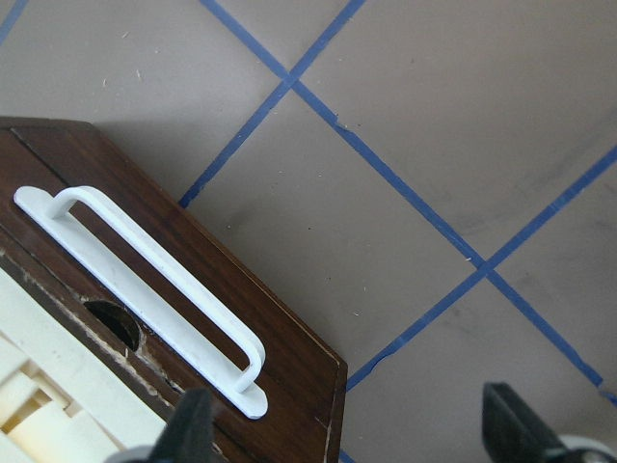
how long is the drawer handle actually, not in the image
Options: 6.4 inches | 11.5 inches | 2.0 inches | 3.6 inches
6.4 inches
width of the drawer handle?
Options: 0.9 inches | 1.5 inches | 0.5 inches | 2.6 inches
1.5 inches
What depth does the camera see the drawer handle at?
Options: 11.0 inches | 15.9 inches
11.0 inches
